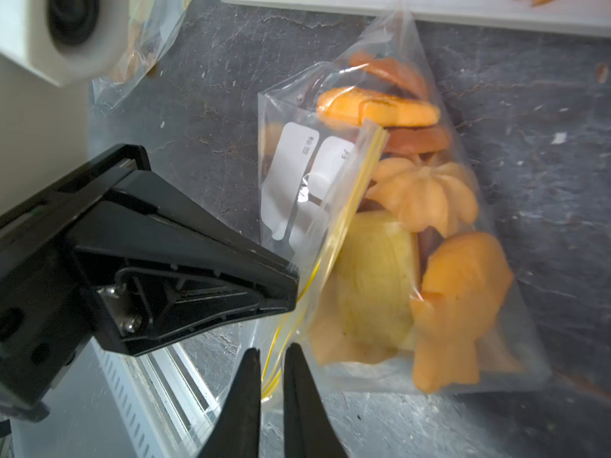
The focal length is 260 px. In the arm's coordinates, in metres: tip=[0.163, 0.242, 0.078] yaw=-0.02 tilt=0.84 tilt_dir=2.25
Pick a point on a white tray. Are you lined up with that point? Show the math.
White tray: pixel (539, 18)
Going straight down, the gripper lands at: (279, 363)
Error right in the picture ≈ 0.095 m
Error up in the picture ≈ 0.134 m
Picture right, in the arm's axes = (cos(yaw), sin(yaw)) = (cos(-0.02), sin(-0.02)) = (1.000, -0.020)
Picture up, in the arm's axes = (-sin(yaw), cos(yaw)) = (0.020, 1.000)
Move = error right * picture right + error up * picture up = 0.095 * (1.000, -0.020) + 0.134 * (0.020, 1.000) = (0.098, 0.132) m
Goal = tip + move = (0.163, 0.242) + (0.098, 0.132) = (0.261, 0.374) m
Length of the move = sqrt(0.098^2 + 0.132^2) = 0.164 m
Lined up (within 0.02 m)? 0.164 >= 0.02, so no
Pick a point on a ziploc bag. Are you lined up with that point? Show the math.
Ziploc bag: pixel (409, 318)
Going straight down, the gripper lands at: (279, 363)
Error right in the picture ≈ 0.042 m
Error up in the picture ≈ 0.016 m
Picture right, in the arm's axes = (cos(yaw), sin(yaw)) = (cos(-0.02), sin(-0.02)) = (1.000, -0.020)
Picture up, in the arm's axes = (-sin(yaw), cos(yaw)) = (0.020, 1.000)
Move = error right * picture right + error up * picture up = 0.042 * (1.000, -0.020) + 0.016 * (0.020, 1.000) = (0.042, 0.015) m
Goal = tip + move = (0.163, 0.242) + (0.042, 0.015) = (0.205, 0.257) m
Length of the move = sqrt(0.042^2 + 0.015^2) = 0.045 m
Lined up (within 0.02 m)? 0.045 >= 0.02, so no
